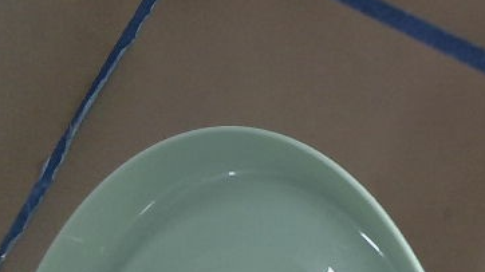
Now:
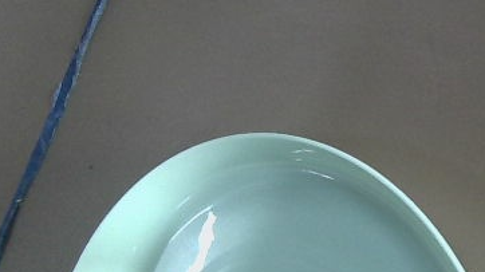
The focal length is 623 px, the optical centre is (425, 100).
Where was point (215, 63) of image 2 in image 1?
hidden
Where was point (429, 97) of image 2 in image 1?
hidden
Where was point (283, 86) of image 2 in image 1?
hidden
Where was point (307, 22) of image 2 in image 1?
hidden
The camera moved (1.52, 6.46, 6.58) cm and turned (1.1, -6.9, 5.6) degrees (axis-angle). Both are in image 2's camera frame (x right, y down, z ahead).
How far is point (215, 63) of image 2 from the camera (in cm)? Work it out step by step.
Match in image 1: hidden, so can't triangulate
Estimated depth: about 25.8 cm
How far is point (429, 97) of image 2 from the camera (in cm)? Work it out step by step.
Match in image 1: hidden, so can't triangulate
Estimated depth: about 21.4 cm
